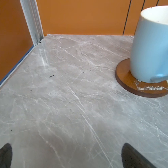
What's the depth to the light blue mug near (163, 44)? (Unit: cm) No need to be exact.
Roughly 18 centimetres

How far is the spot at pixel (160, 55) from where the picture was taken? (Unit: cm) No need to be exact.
Roughly 19 centimetres

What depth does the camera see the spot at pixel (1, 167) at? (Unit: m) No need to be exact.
Roughly 0.07 metres

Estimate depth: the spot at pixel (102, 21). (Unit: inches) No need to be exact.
Roughly 17 inches

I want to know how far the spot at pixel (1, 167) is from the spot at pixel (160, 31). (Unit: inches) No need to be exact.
Roughly 9 inches

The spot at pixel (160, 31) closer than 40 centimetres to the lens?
Yes

